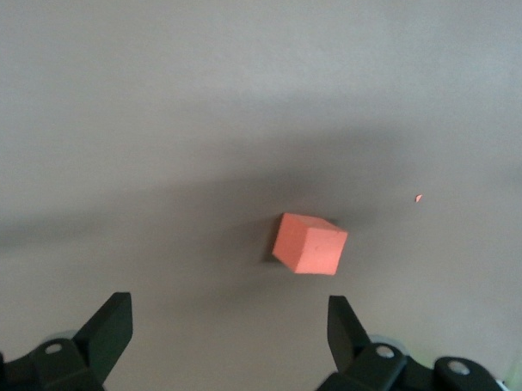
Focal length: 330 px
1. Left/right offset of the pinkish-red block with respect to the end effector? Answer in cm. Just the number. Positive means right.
8.1
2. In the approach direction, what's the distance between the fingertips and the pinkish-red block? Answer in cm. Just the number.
23.2
